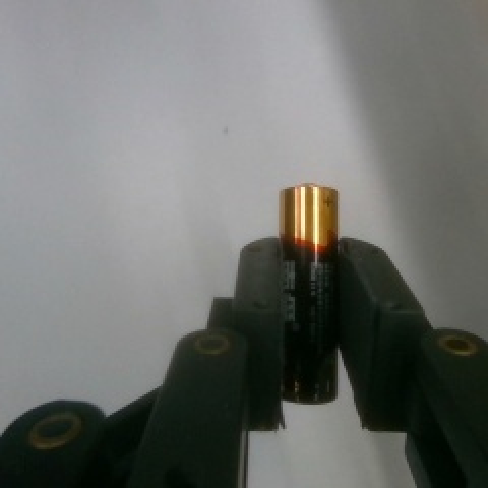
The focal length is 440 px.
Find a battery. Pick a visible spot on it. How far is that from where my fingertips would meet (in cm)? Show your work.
Where the fingertips would meet: at (302, 269), depth ≈ 11.2 cm
Battery: at (306, 295), depth ≈ 9.3 cm
Ahead = object depth - fingertip depth = 9.3 - 11.2 = -1.9 cm
Right of the fingertips ≈ -0.1 cm
Down from the fingertips ≈ 0.4 cm
Total distance = sqrt(ahead^2 + right^2 + down^2) = sqrt((-1.9)^2 + (-0.1)^2 + 0.4^2) = 1.9 cm
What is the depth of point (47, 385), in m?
0.155
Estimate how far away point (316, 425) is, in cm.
16.0
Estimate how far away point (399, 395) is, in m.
0.075
